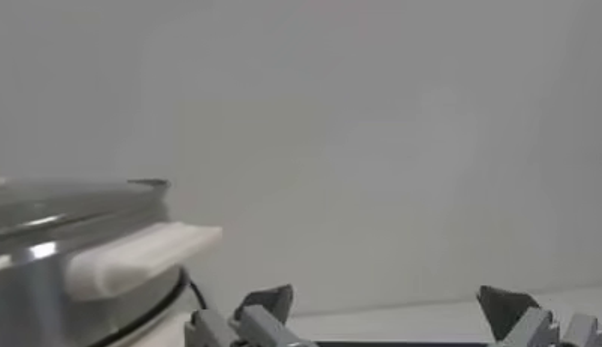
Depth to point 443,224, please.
Approximately 60.4 cm.
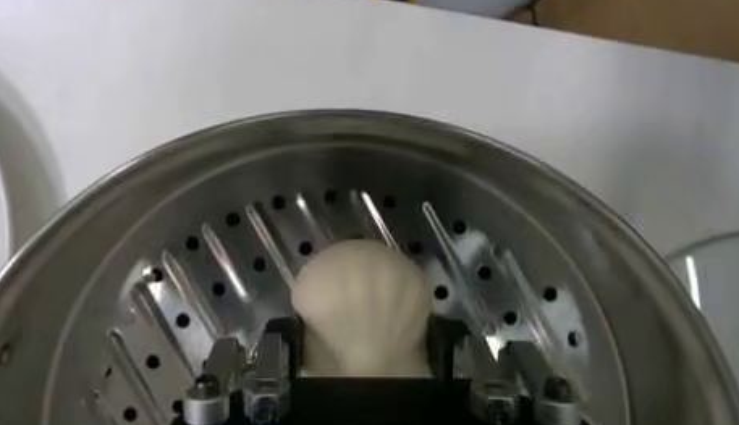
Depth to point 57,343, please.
Approximately 22.8 cm.
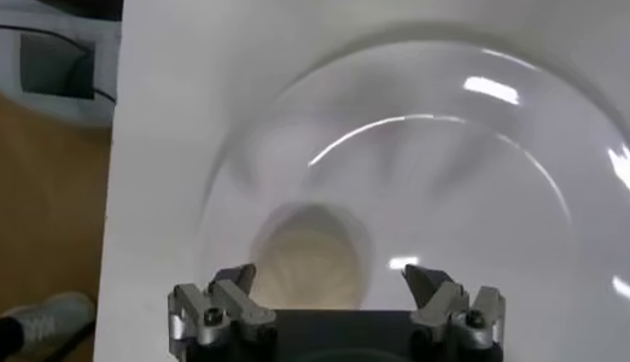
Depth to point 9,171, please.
Approximately 106.9 cm.
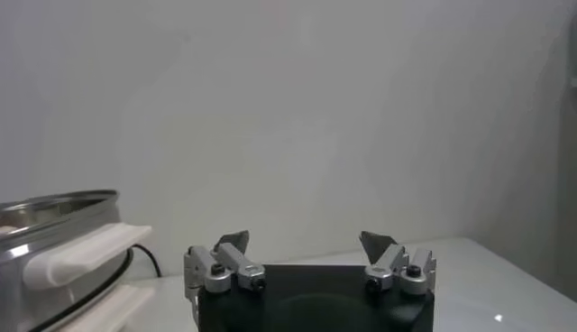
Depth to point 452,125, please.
Approximately 58.6 cm.
